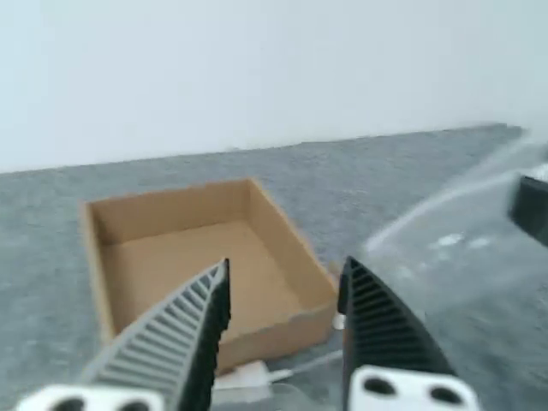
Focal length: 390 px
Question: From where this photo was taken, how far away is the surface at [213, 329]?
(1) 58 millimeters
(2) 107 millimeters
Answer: (2)

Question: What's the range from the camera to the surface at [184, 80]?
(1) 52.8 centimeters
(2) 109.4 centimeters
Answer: (1)

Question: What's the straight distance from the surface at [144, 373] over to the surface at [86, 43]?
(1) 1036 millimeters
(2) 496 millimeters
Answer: (2)

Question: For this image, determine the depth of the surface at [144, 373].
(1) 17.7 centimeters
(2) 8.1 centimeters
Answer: (2)

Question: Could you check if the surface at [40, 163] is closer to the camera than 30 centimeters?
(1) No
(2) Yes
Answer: (1)

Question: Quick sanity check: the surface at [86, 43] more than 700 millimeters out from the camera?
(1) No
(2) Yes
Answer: (1)

